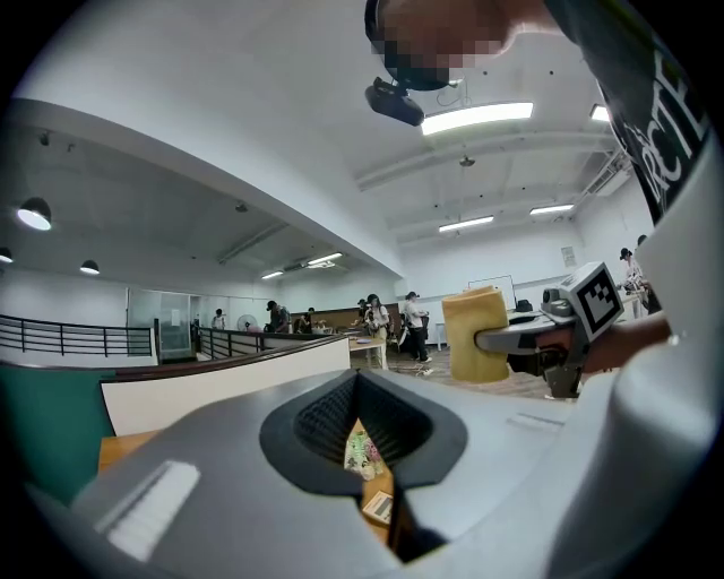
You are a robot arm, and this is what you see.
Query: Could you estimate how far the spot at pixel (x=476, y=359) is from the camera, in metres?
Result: roughly 0.207 metres
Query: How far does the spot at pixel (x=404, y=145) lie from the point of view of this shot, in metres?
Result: roughly 2.112 metres
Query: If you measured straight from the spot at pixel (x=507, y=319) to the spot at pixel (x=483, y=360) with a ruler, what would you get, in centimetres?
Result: roughly 6.6 centimetres
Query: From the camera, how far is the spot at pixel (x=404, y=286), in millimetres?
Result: roughly 4703 millimetres
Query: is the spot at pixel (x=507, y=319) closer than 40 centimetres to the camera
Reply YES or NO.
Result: YES
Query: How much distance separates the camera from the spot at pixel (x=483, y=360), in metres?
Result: roughly 0.201 metres
